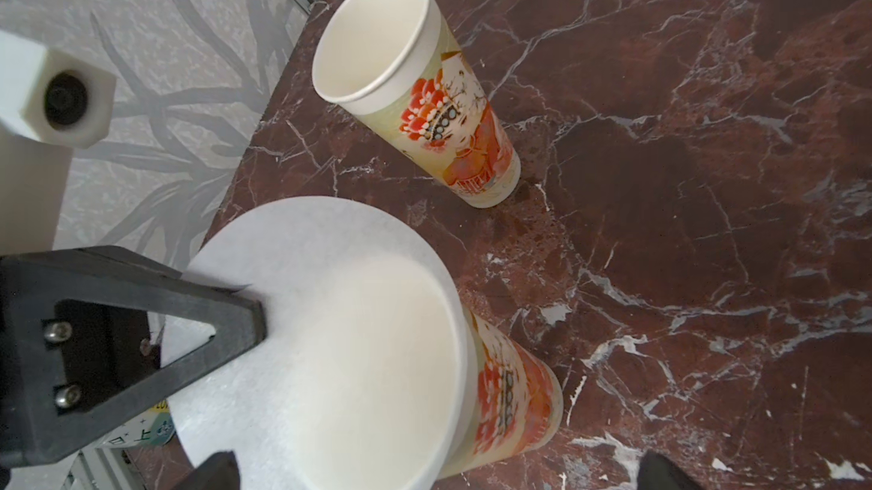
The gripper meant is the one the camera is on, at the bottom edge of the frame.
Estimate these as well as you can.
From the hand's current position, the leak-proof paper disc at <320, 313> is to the left.
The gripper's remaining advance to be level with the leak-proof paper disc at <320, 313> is 6.6 centimeters.
